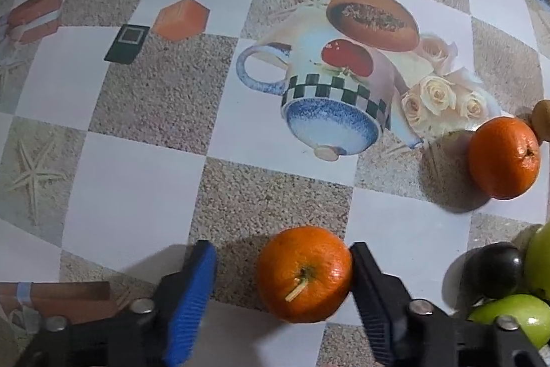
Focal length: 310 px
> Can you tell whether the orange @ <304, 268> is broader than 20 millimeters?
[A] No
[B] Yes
B
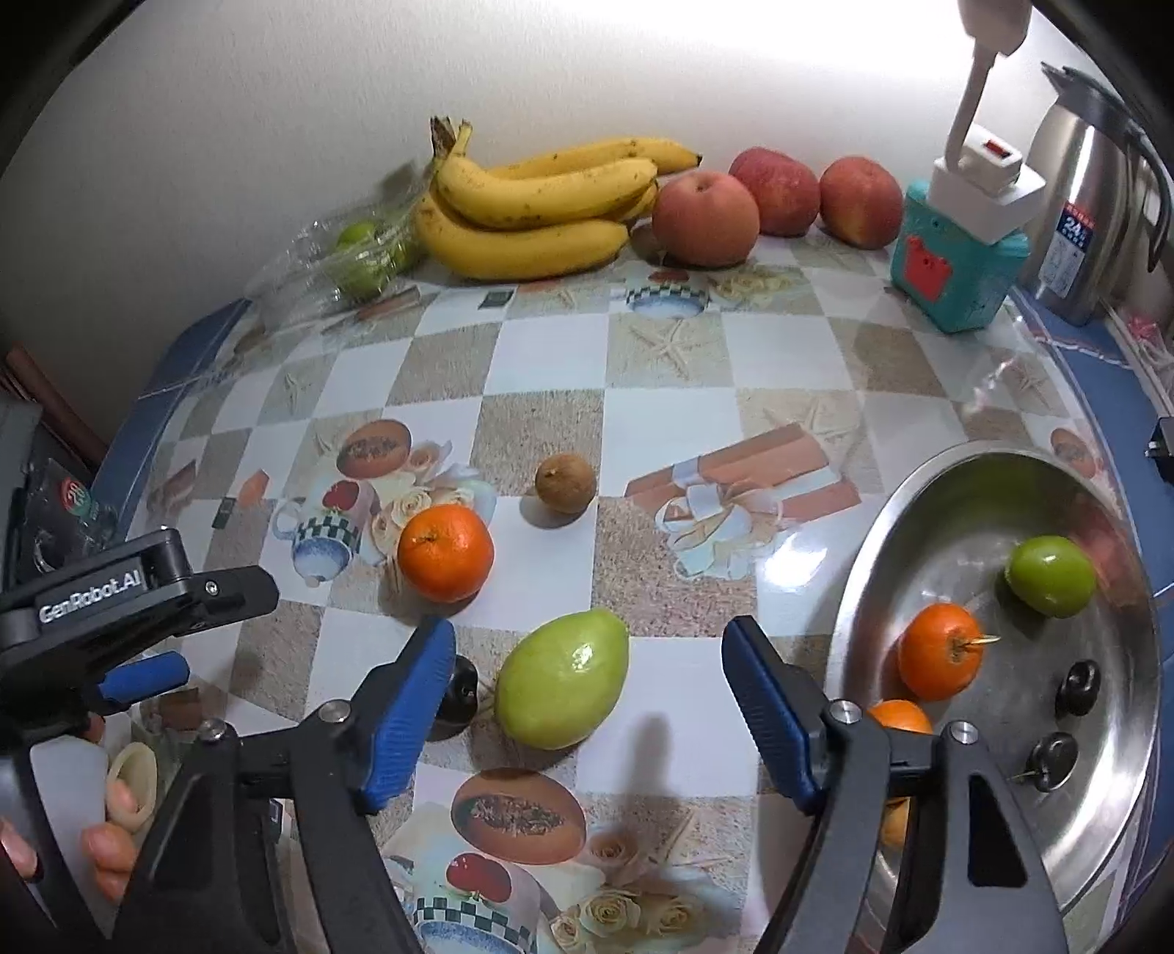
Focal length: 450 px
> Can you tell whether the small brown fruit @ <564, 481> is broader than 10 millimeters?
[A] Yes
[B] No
A
